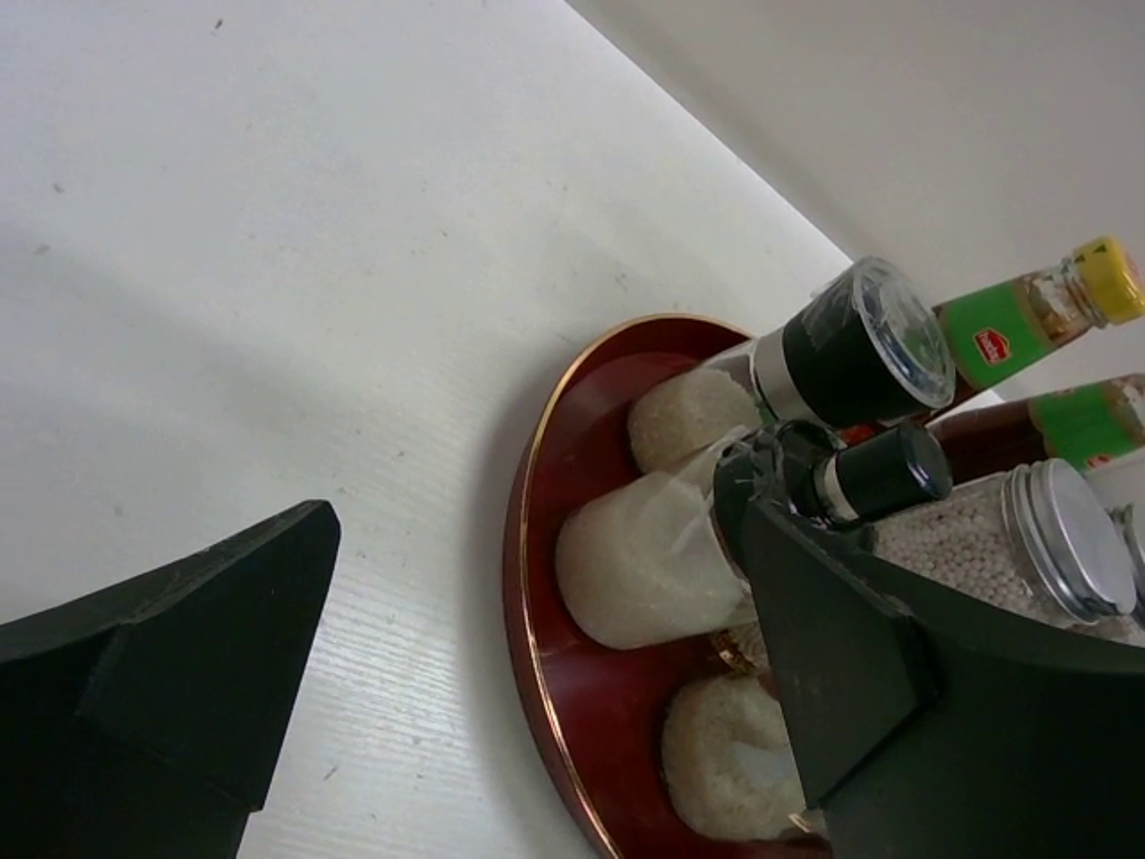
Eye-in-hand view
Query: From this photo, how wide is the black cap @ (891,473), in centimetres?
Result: 2.2 cm
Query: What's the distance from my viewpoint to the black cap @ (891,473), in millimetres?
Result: 195 mm
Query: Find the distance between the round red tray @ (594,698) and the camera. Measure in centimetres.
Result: 27.5 cm
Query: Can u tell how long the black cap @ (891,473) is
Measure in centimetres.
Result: 3.5 cm
